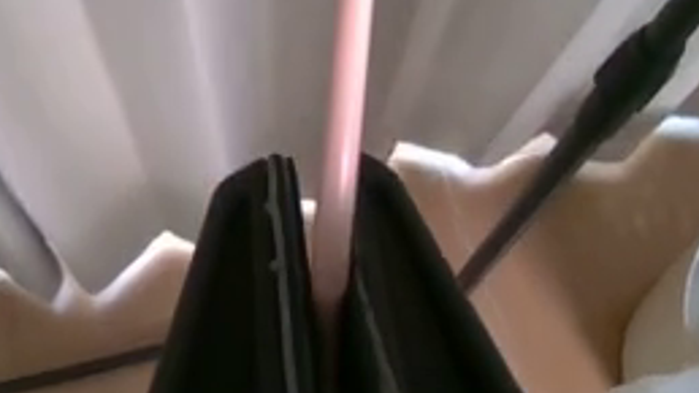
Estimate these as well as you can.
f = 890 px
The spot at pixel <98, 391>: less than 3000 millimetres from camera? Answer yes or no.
yes
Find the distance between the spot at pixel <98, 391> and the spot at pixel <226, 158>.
442 millimetres
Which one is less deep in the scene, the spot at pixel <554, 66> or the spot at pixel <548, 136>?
the spot at pixel <554, 66>
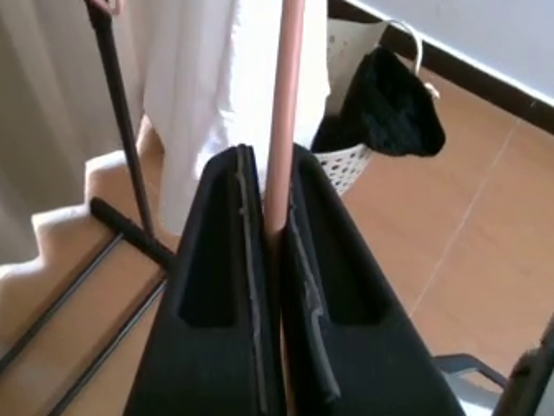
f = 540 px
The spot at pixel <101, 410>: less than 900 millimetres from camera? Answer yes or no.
no
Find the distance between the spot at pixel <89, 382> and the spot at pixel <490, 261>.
1004 millimetres
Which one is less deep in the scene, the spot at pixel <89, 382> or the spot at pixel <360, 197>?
the spot at pixel <89, 382>
